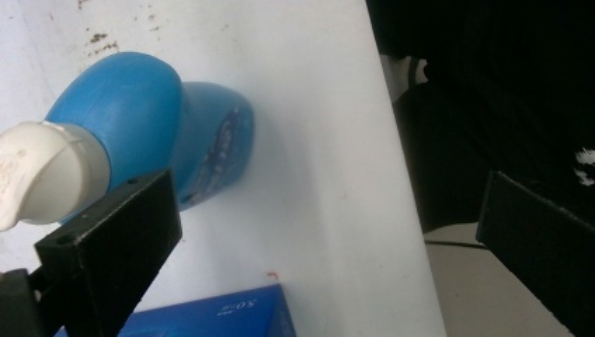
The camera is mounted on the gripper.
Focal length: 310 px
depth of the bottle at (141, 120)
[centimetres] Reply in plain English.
The camera is separated from the bottle at (141, 120) by 12 cm.

